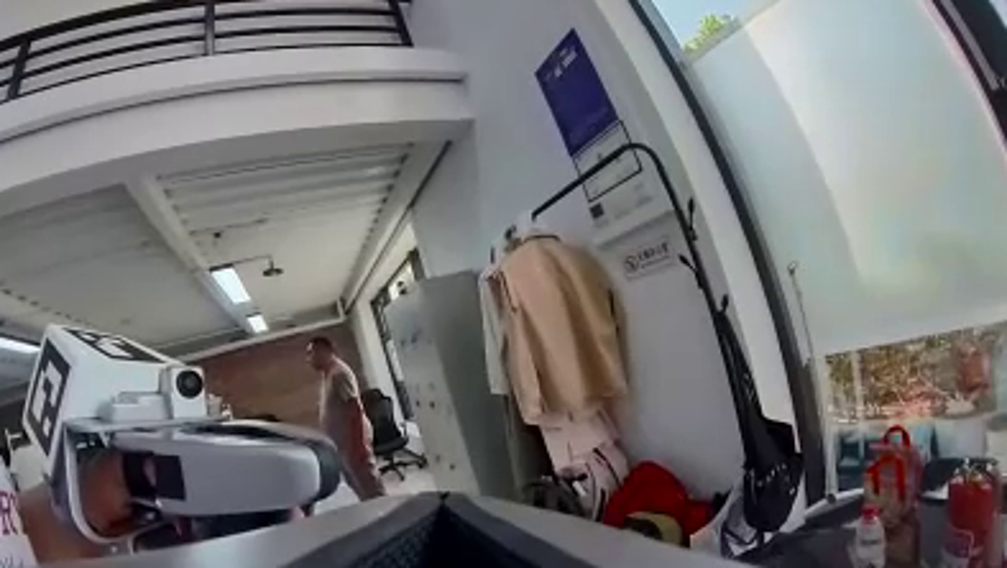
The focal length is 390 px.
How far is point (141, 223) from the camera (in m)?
2.505
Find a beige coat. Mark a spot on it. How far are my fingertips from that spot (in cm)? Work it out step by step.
Where the fingertips would meet: at (431, 487), depth ~ 10.7 cm
Beige coat: at (553, 295), depth ~ 157.6 cm
Ahead = object depth - fingertip depth = 157.6 - 10.7 = 146.9 cm
Right of the fingertips ~ 41.3 cm
Down from the fingertips ~ -9.5 cm
Total distance = sqrt(ahead**2 + right**2 + down**2) = sqrt(146.9**2 + 41.3**2 + (-9.5)**2) = 152.9 cm
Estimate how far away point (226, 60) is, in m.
1.621
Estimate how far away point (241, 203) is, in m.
2.814
